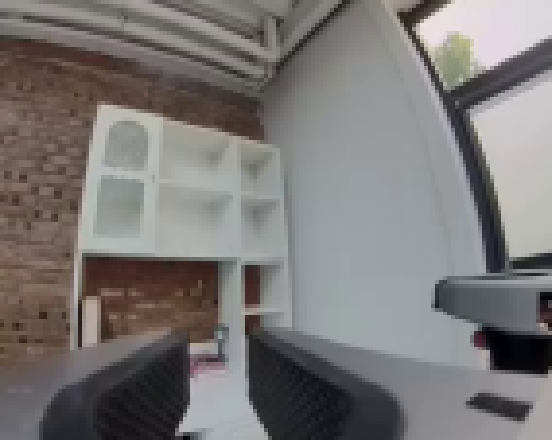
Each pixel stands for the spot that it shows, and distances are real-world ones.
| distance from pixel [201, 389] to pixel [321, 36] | 2.064 meters |
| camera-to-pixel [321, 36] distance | 1.496 meters |
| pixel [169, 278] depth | 1.246 meters |
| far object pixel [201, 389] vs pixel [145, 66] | pixel [145, 66] |
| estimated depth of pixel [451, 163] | 0.937 meters |
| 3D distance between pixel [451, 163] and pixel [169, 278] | 1.389 meters |
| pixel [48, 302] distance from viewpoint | 0.836 meters |
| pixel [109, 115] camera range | 0.883 meters |
